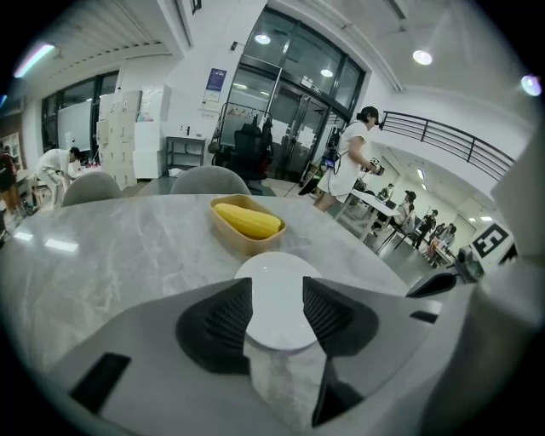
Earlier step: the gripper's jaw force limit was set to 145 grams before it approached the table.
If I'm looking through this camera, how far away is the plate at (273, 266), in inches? 8.7 inches.
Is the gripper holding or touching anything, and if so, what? The gripper's jaws are open around a round white plate, and it doesn't appear to be holding anything firmly.
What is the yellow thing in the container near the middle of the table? It looks like an ear of corn.
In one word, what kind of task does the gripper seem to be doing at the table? Grasping
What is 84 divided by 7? 84 divided by 7 is 12.
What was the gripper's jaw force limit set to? 145 grams
